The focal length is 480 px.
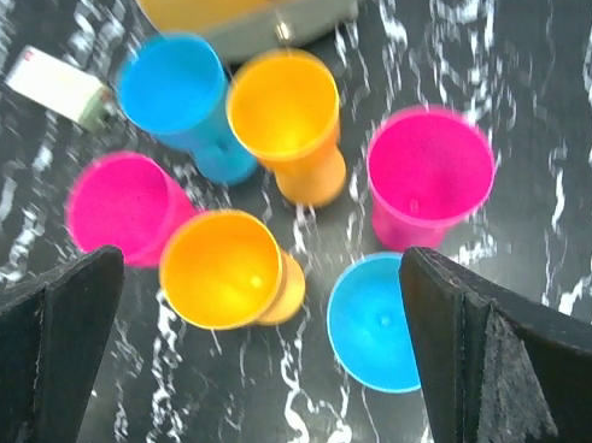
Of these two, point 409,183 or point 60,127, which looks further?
point 60,127

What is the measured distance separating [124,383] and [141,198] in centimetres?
20.8

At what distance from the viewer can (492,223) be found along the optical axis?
46.4 cm

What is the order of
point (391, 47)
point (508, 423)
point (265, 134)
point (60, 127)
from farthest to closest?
point (60, 127) → point (391, 47) → point (265, 134) → point (508, 423)

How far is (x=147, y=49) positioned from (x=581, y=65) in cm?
42.9

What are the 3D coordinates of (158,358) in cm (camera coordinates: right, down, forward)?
(-14.0, 13.9, 48.6)

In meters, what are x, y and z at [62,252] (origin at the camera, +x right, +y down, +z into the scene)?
(-0.262, 0.034, 0.526)

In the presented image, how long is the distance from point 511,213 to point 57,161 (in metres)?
0.504

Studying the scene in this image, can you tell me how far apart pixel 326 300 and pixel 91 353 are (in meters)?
0.363

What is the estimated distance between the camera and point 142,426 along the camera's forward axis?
1.555ft

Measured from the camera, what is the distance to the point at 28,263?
20.83 inches

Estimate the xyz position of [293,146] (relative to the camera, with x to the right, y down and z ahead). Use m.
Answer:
(-0.002, -0.067, 0.418)

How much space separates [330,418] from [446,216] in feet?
0.719

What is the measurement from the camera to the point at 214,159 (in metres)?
0.516

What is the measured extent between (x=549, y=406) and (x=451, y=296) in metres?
0.038

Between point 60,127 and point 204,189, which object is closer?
point 204,189

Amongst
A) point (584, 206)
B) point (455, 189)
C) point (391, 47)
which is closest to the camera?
point (455, 189)

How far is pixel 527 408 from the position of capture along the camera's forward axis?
0.079 meters

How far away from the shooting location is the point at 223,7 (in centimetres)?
42.6

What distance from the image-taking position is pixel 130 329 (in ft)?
1.628

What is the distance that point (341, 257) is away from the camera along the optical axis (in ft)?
1.572

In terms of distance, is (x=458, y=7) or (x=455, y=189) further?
(x=458, y=7)

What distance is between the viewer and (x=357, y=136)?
50.3 centimetres
